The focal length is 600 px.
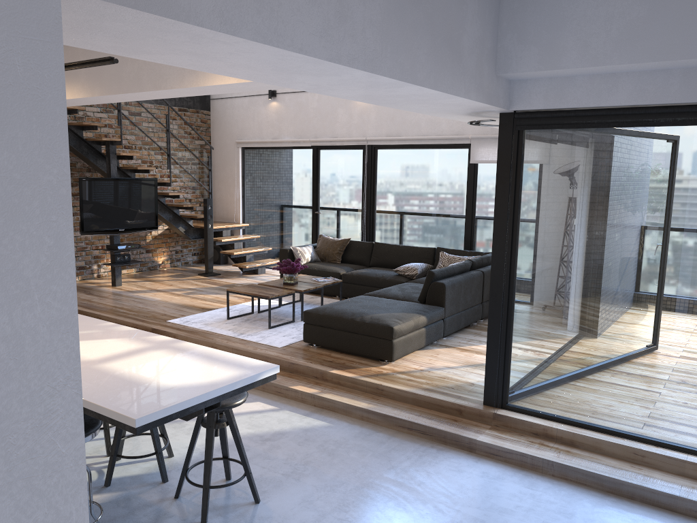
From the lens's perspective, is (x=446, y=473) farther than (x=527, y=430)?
No

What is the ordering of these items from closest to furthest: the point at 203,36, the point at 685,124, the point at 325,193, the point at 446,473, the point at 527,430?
the point at 203,36 < the point at 685,124 < the point at 446,473 < the point at 527,430 < the point at 325,193

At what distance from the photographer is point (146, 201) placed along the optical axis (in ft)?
28.1

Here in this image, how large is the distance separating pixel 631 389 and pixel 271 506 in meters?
2.32

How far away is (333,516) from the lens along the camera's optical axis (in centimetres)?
327

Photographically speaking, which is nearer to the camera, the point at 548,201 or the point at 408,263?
the point at 548,201

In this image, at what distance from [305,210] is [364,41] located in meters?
7.29

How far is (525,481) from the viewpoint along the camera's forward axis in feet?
12.1

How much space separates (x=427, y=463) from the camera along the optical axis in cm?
389

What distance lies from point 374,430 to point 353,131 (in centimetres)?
560

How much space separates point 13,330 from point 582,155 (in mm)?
3753

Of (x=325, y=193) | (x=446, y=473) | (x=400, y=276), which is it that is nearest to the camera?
(x=446, y=473)

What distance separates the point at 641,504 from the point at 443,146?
5.68 meters

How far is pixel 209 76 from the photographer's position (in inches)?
166

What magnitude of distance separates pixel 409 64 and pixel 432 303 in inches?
140

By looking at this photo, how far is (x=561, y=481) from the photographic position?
12.1ft

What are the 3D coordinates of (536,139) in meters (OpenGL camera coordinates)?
(1.23, 0.86, -3.96)

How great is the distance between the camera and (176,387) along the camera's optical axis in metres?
2.61

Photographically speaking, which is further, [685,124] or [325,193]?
[325,193]

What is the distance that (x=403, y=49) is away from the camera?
2.73 m

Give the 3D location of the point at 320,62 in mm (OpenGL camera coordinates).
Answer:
(-108, 797, -2309)

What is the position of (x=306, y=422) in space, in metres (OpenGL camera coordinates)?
(-0.31, -1.13, -4.49)

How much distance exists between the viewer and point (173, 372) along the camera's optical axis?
2.81m
